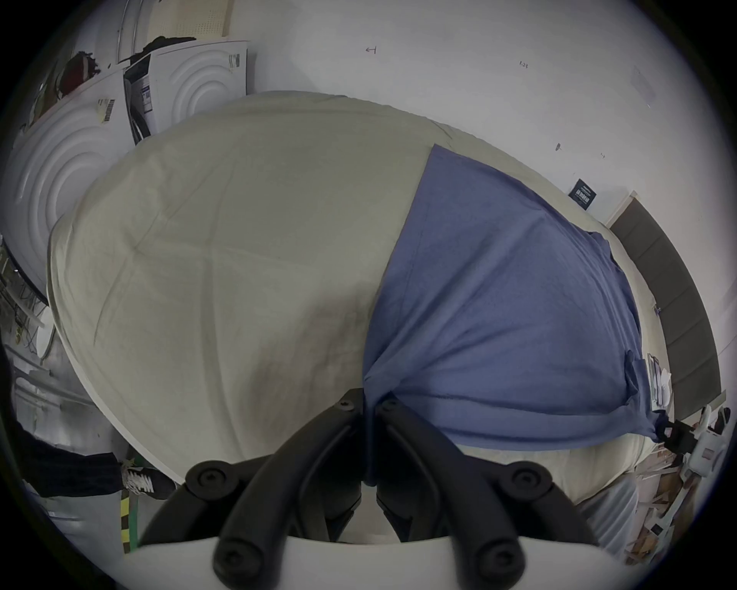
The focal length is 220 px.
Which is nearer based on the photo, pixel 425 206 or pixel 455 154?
pixel 425 206

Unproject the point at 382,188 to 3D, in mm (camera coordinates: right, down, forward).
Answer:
(17, -133, 250)

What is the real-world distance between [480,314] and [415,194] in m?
0.171

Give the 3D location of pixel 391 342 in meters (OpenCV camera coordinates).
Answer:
(0.015, 0.032, 0.145)

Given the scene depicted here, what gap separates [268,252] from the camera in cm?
16.8

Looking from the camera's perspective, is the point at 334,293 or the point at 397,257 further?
the point at 397,257

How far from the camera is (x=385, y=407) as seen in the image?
0.086 m

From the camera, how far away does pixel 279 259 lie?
0.167 metres

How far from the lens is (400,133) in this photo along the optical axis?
1.340ft

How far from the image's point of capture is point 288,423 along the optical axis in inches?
4.26

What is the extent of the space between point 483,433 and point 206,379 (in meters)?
0.194

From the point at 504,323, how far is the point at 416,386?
10.6 centimetres

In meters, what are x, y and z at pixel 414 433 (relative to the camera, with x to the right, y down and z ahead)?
(0.017, 0.050, 0.068)

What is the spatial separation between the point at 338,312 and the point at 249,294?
0.068 meters

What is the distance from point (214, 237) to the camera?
165 mm

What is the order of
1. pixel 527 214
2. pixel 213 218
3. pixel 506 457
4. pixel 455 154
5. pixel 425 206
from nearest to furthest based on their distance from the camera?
pixel 506 457 → pixel 213 218 → pixel 425 206 → pixel 527 214 → pixel 455 154

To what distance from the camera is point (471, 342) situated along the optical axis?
15.8cm

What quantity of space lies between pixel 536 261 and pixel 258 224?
328 millimetres

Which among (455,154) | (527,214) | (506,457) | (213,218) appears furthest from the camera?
(455,154)

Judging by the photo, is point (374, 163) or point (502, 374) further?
point (374, 163)

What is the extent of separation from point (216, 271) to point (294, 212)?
0.095 m

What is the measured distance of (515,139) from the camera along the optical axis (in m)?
0.703

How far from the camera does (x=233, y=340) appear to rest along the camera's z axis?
4.96 inches
